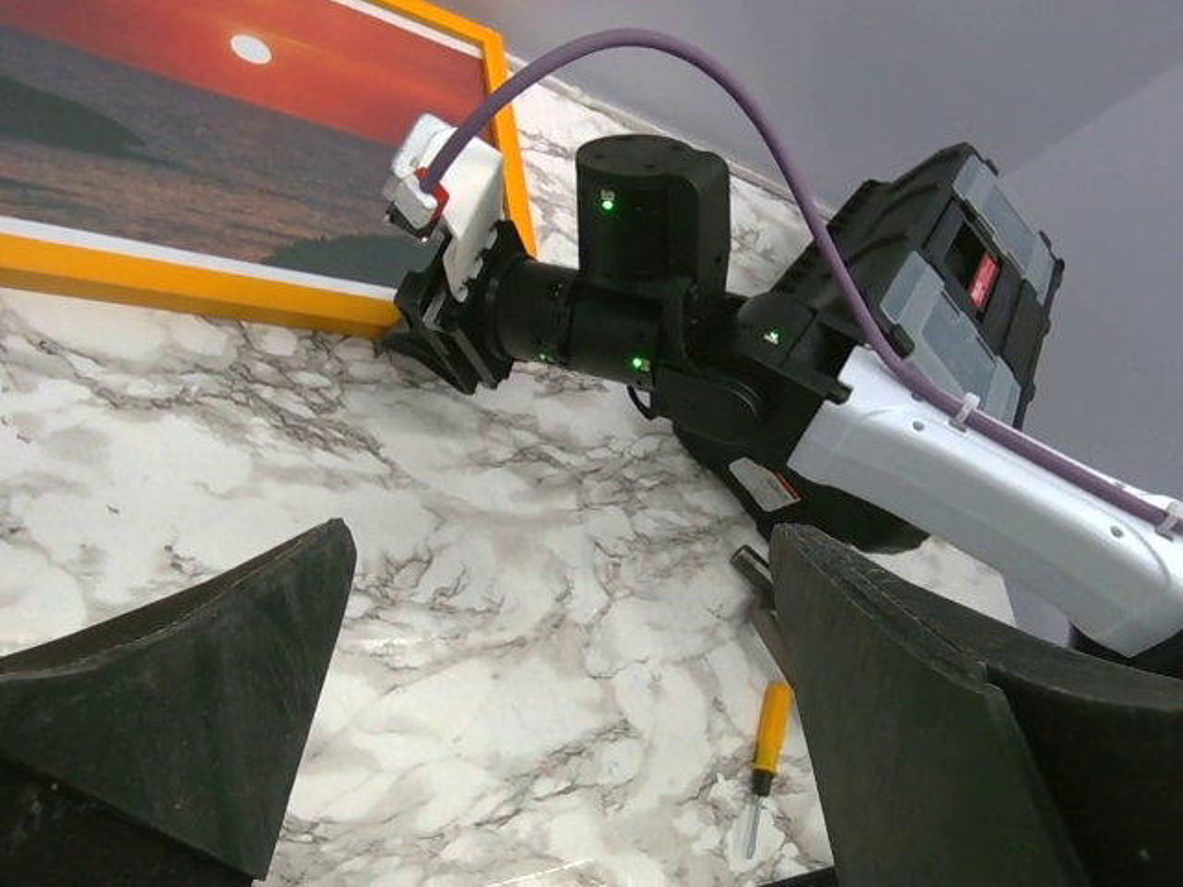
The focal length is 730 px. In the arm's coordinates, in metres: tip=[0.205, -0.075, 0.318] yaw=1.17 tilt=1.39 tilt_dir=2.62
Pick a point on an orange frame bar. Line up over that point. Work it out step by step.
Orange frame bar: at (63, 268)
Where the gripper would land: (264, 712)
Error right in the picture ≈ -0.149 m
Error up in the picture ≈ 0.214 m
Picture right, in the arm's axes = (cos(yaw), sin(yaw)) = (cos(1.17), sin(1.17)) = (0.390, 0.921)
Picture up, in the arm's axes = (-sin(yaw), cos(yaw)) = (-0.921, 0.390)
Move = error right × picture right + error up × picture up = -0.149 × (0.390, 0.921) + 0.214 × (-0.921, 0.390) = (-0.255, -0.054) m
Goal = tip + move = (0.205, -0.075) + (-0.255, -0.054) = (-0.050, -0.129) m
Distance to move = √((-0.255)² + (-0.054)²) = 0.261 m
Lined up before moving (within 0.02 m)? 0.261 ≥ 0.02, so no
